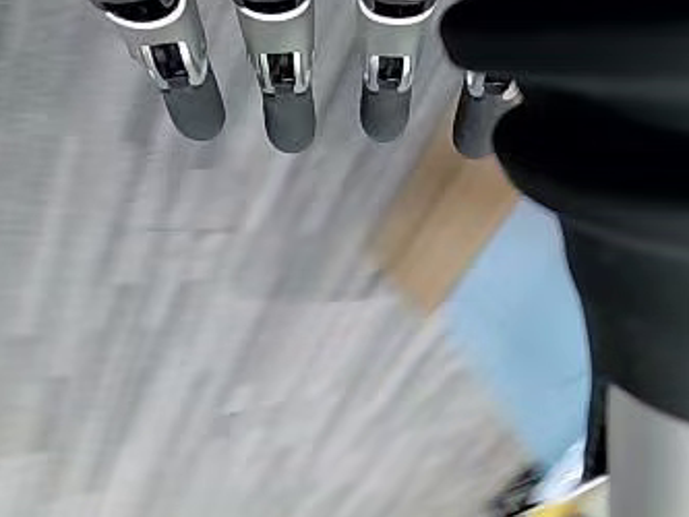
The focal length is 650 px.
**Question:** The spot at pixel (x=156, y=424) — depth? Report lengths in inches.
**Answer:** 40.5 inches.

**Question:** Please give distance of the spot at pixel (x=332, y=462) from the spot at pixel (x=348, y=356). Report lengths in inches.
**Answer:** 15.8 inches.

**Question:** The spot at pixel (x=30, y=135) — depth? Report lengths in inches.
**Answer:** 25.3 inches.

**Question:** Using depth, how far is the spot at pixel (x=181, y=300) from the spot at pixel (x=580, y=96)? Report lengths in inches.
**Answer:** 34.2 inches.

